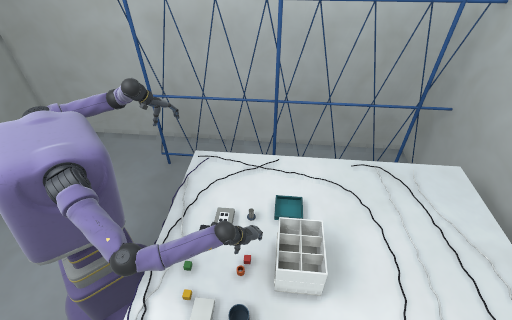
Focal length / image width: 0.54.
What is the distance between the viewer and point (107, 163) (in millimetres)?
1010

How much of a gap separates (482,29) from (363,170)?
1.250 metres

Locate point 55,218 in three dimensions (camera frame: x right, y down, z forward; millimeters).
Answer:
(-693, 202, 973)

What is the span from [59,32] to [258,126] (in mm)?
1928

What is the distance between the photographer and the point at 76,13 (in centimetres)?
230.9

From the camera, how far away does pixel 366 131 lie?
2.753 metres

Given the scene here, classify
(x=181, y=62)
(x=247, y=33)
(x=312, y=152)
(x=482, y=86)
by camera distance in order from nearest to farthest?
1. (x=482, y=86)
2. (x=247, y=33)
3. (x=181, y=62)
4. (x=312, y=152)

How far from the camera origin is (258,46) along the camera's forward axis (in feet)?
7.642

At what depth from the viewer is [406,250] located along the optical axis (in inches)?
45.96

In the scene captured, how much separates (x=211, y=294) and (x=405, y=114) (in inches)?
93.36

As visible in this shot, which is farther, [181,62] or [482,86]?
[181,62]

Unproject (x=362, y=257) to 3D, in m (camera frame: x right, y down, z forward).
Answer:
(0.433, 0.397, 1.145)

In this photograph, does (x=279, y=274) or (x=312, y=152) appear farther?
(x=312, y=152)

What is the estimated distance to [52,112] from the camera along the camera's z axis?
113.8 cm

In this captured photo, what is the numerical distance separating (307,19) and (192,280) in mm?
1986

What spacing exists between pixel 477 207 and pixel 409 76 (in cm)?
140.0

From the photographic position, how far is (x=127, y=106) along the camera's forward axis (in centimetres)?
285.5

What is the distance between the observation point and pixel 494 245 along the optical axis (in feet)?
3.878

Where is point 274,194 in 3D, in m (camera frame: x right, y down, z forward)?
(0.093, 0.173, 1.409)

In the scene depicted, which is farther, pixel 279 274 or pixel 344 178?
pixel 344 178

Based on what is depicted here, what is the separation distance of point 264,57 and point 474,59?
147.7 centimetres

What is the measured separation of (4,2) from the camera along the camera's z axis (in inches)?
91.04

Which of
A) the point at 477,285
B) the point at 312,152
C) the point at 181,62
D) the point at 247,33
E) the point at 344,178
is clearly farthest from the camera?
the point at 312,152
